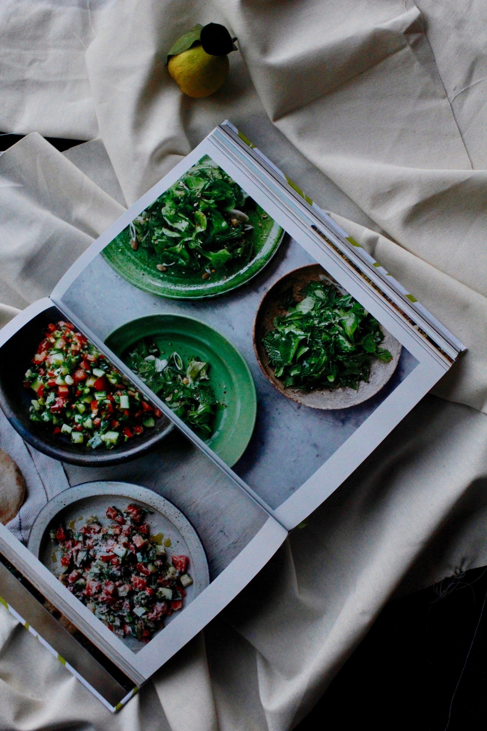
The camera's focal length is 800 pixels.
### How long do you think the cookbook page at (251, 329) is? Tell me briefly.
Looks like 27.2 cm.

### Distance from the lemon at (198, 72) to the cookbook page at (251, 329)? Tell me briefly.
About 21.5 cm, straight-line.

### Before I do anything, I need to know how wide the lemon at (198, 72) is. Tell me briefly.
5.0 cm wide.

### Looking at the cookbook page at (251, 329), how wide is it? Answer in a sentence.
My estimate is 18.6 cm.

